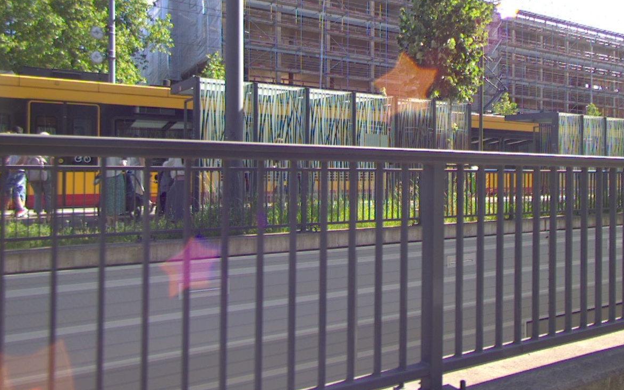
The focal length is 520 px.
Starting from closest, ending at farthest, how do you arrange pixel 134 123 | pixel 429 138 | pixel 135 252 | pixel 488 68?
pixel 135 252 < pixel 429 138 < pixel 134 123 < pixel 488 68

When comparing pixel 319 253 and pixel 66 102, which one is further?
pixel 66 102

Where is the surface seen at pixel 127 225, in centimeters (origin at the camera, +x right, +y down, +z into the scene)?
(-288, 45, 828)

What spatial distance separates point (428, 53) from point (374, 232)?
4193 mm

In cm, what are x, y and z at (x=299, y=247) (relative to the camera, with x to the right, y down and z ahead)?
(-20, 78, 826)

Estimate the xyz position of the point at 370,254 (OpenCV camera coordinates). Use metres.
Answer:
(0.99, 0.96, 8.95)

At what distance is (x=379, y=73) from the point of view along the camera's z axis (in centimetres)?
6080

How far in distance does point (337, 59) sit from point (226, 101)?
4555cm

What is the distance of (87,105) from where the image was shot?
12587 mm

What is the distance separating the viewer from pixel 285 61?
54.7 m

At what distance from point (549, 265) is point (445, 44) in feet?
16.7

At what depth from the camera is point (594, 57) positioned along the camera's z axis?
70819 mm

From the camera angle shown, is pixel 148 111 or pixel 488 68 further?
pixel 488 68

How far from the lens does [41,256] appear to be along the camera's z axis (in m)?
6.53

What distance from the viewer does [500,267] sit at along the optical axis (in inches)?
413

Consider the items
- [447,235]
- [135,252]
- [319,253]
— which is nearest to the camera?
[135,252]

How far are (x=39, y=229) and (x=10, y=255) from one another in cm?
170

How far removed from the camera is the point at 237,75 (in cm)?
927

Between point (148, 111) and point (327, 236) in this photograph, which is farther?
point (148, 111)

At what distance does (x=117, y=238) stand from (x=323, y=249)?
3081mm

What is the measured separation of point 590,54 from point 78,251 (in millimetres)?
81020

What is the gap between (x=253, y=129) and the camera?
34.5ft

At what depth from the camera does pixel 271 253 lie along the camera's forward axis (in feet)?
26.3
